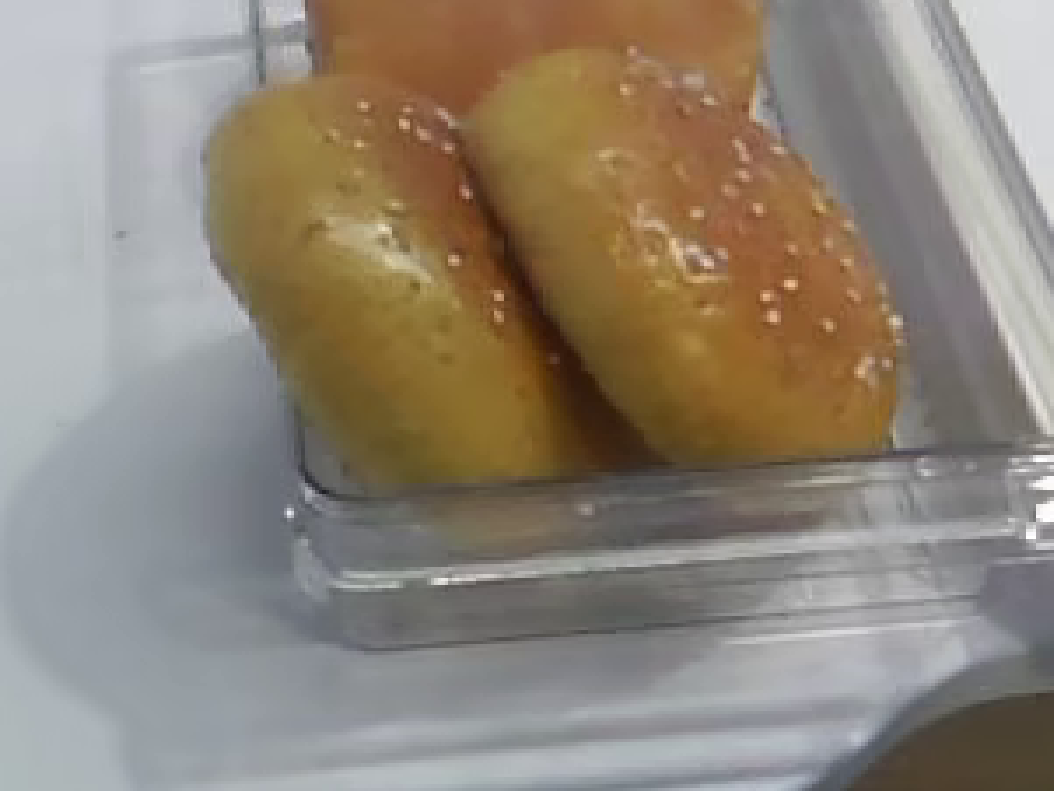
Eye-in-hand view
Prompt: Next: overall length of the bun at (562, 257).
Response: 3.0 inches

